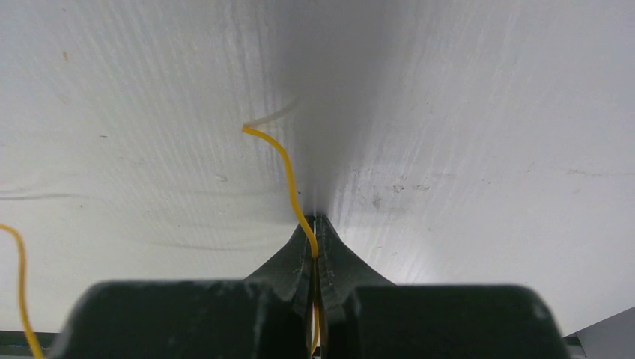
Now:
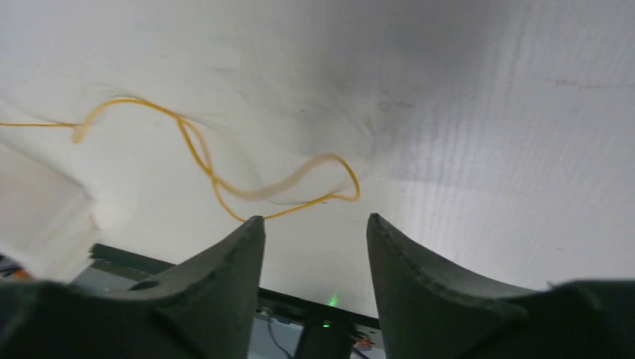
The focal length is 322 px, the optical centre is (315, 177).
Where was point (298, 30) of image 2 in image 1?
[319, 121]
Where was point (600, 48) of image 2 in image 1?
[612, 148]
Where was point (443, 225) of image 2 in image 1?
[431, 276]
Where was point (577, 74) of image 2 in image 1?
[588, 166]
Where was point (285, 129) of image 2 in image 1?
[278, 210]
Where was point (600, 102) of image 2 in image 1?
[597, 185]
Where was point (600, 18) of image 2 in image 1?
[622, 127]
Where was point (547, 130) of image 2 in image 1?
[547, 204]
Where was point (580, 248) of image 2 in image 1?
[544, 281]
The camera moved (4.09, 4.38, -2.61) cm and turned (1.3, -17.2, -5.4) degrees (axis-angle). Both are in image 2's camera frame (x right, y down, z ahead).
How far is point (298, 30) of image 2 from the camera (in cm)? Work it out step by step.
Same point in image 1: (319, 121)
Lens distortion: small
Without the rotation = (319, 121) rotated by (-1.3, 17.2, 5.4) degrees = (424, 131)
Shift in x = 424 - 298 = 126 px
Pixels from centre = 424 - 315 = 109 px
Depth = (focal length × move right - pixels from centre × move ahead) / shift = (322 × 4.09 - 109 × (-2.61)) / 126 = (1316.98 - (-284.49)) / 126 = 1601.47 / 126 = 12.7 cm
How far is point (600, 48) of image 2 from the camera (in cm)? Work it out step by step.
Same point in image 1: (612, 148)
Lens distortion: too large to triangulate
Depth by eye ≈ 10.0 cm
